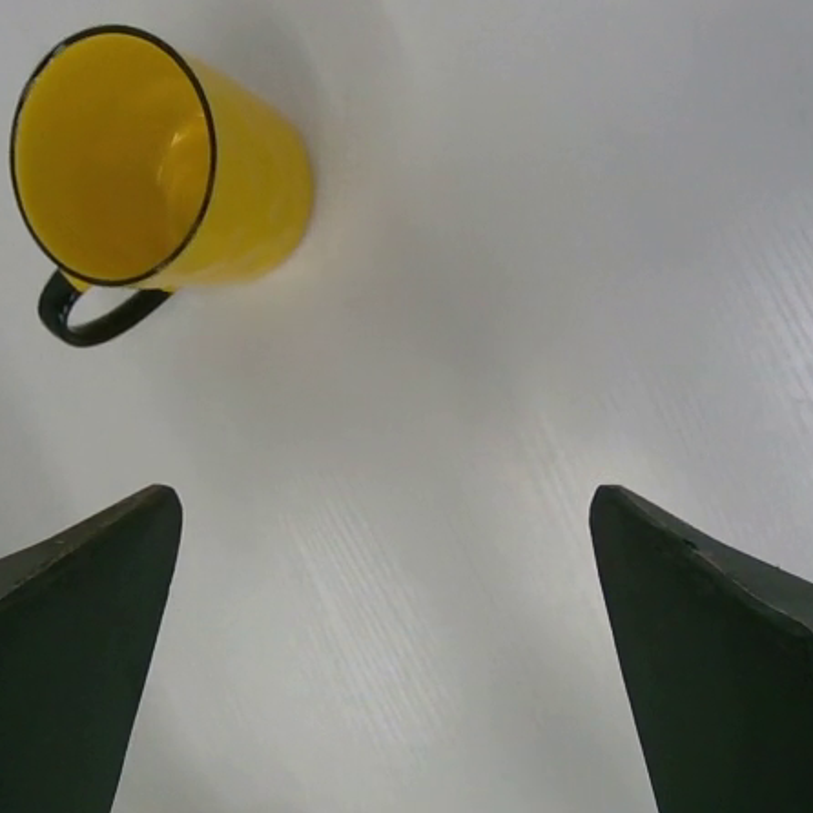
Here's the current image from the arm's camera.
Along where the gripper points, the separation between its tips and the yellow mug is 19.9cm.
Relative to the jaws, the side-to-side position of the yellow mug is 10.3cm to the left.
